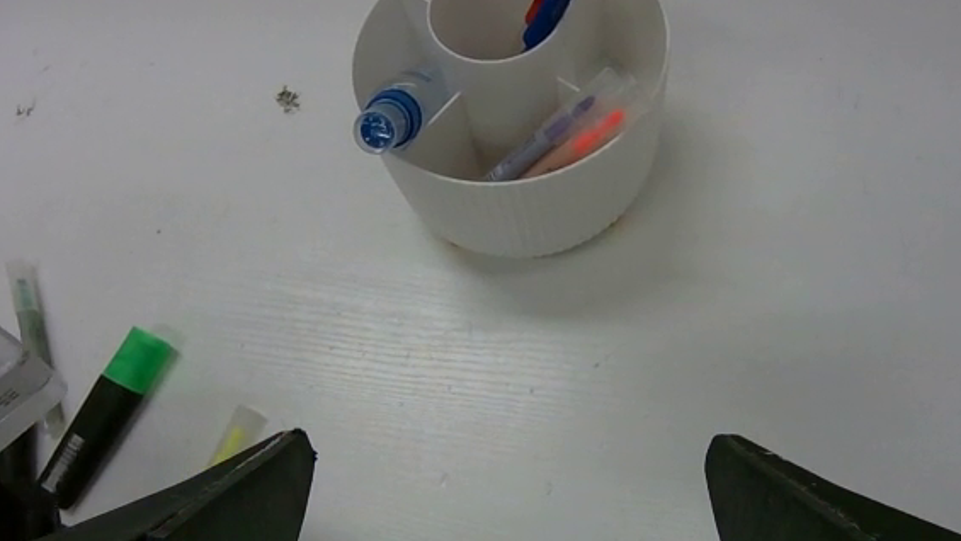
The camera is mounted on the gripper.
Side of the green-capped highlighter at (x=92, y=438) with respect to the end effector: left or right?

left

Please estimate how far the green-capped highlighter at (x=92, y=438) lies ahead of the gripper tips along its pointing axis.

approx. 120 mm

